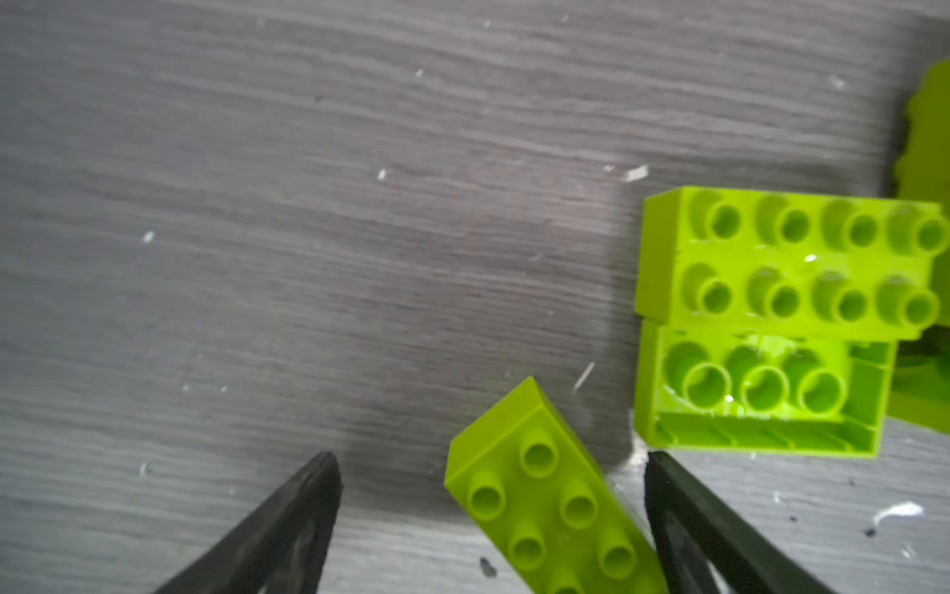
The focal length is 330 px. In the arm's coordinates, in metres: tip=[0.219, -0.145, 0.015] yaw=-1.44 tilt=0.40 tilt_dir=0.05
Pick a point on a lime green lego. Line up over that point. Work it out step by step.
Lime green lego: at (522, 475)
Going straight down, the gripper lands at: (483, 475)
Gap right in the picture ≈ 0.009 m
Gap up in the picture ≈ 0.008 m
Picture right, in the arm's axes = (cos(yaw), sin(yaw)) = (cos(-1.44), sin(-1.44)) = (0.130, -0.991)
Picture up, in the arm's axes = (-sin(yaw), cos(yaw)) = (0.991, 0.130)
Move = gap right × picture right + gap up × picture up = 0.009 × (0.130, -0.991) + 0.008 × (0.991, 0.130) = (0.009, -0.008) m
Goal = tip + move = (0.219, -0.145) + (0.009, -0.008) = (0.228, -0.153) m
Length of the move = √(0.009² + (-0.008)²) = 0.012 m
Lined up before the move (within 0.02 m)? 0.012 < 0.02, so yes
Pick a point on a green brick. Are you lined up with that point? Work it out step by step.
Green brick: at (753, 392)
Going straight down, the gripper lands at: (483, 475)
Gap right in the picture ≈ 0.076 m
Gap up in the picture ≈ 0.022 m
Picture right, in the arm's axes = (cos(yaw), sin(yaw)) = (cos(-1.44), sin(-1.44)) = (0.130, -0.991)
Picture up, in the arm's axes = (-sin(yaw), cos(yaw)) = (0.991, 0.130)
Move = gap right × picture right + gap up × picture up = 0.076 × (0.130, -0.991) + 0.022 × (0.991, 0.130) = (0.032, -0.072) m
Goal = tip + move = (0.219, -0.145) + (0.032, -0.072) = (0.251, -0.217) m
Length of the move = √(0.032² + (-0.072)²) = 0.079 m
Lined up (within 0.02 m)? 0.079 ≥ 0.02, so no
